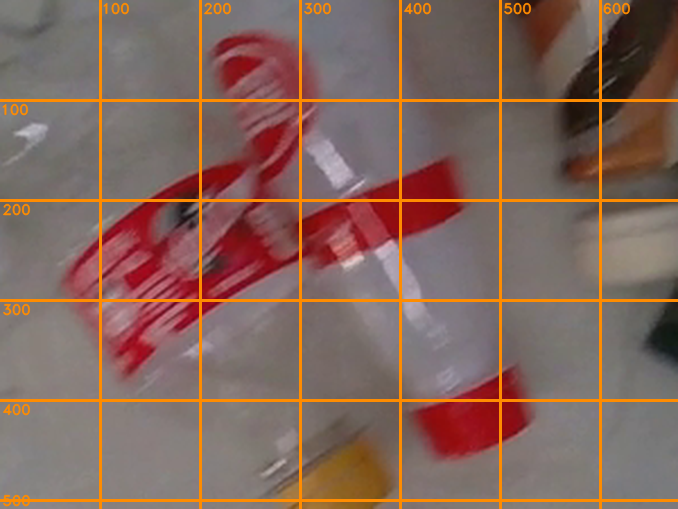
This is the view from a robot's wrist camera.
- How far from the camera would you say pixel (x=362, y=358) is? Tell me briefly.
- Depth: 10.5 in.
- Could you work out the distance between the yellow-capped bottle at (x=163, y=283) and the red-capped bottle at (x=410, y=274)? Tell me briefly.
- About 2.5 in, straight-line.
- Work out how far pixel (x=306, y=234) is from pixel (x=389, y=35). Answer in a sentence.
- I get 2.1 in.
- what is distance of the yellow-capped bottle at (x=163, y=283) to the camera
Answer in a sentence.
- That's 8.3 in.
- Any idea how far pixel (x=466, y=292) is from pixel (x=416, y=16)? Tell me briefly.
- Estimated: 3.6 in.
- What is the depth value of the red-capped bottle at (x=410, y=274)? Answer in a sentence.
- Its depth is about 9.0 in.
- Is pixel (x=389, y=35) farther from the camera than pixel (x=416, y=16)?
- no
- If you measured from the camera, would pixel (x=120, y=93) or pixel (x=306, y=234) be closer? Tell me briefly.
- Should be pixel (x=306, y=234).
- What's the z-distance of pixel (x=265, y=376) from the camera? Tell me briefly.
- Around 10.5 in.
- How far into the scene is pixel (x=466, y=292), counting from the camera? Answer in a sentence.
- The depth is 9.2 in.
